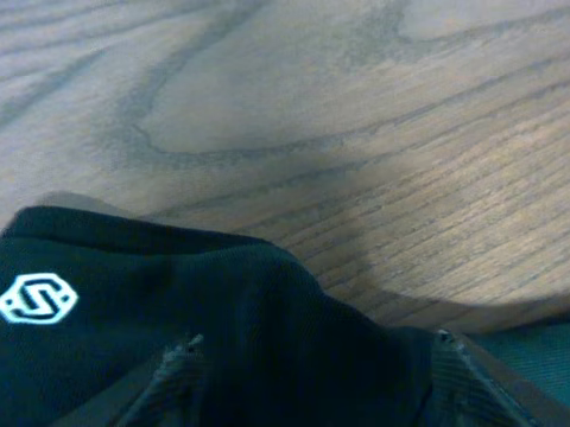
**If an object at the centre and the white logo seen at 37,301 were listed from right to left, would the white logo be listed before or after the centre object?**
After

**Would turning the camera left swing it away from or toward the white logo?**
Toward

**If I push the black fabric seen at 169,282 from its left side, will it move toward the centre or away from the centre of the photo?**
Toward the centre

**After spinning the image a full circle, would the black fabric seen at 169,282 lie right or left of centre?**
Left

